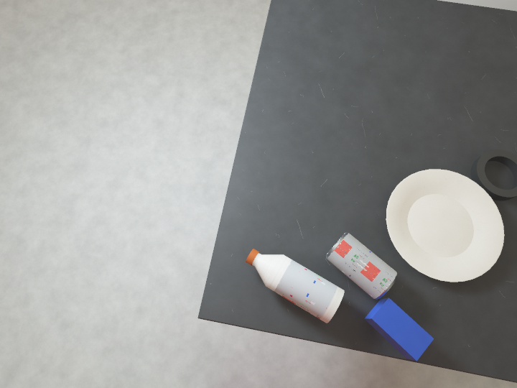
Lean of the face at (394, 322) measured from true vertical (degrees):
90 degrees
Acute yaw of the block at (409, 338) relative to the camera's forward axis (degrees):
45 degrees
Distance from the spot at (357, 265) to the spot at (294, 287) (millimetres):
123 mm
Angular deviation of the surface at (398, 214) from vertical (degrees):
69 degrees
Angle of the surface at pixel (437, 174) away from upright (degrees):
68 degrees
